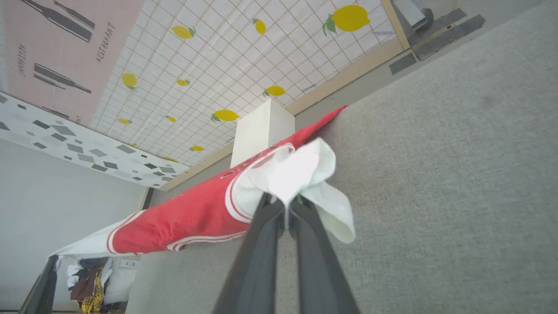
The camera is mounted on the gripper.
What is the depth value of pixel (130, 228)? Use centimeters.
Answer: 28.2 cm
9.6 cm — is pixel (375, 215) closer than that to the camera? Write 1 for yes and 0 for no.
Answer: 0
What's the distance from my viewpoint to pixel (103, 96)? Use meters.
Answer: 0.836 m
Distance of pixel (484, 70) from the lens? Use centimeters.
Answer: 17.4 cm
